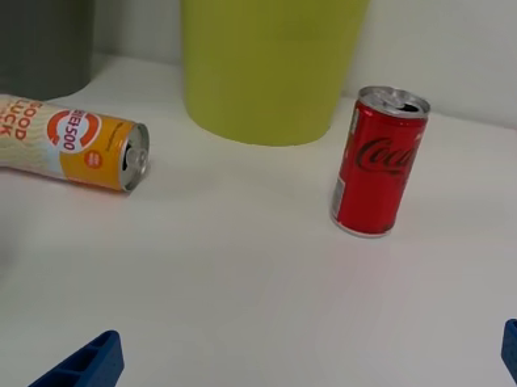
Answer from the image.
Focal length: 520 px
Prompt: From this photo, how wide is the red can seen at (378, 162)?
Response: 2.0 inches

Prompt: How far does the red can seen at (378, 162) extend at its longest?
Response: 4.4 inches

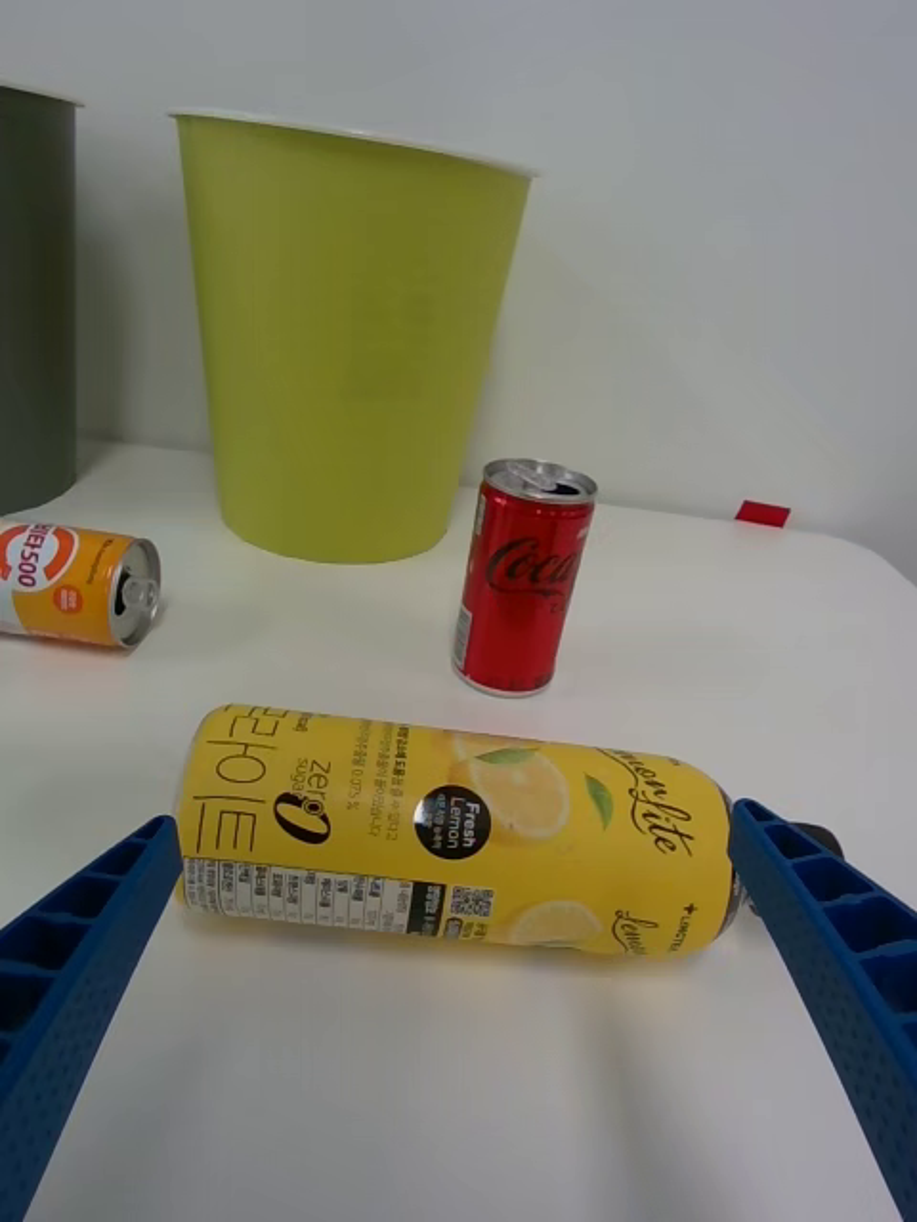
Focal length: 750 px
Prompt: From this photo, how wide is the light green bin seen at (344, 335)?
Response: 6.6 inches

